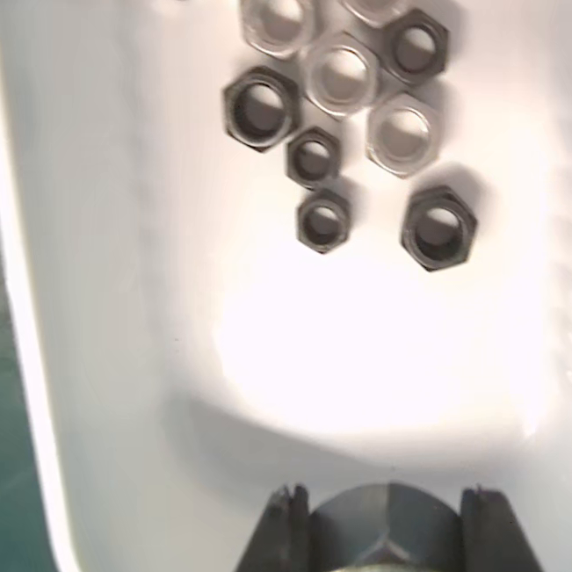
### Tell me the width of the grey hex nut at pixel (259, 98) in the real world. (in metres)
0.025 metres.

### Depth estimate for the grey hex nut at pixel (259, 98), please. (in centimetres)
19.7 centimetres.

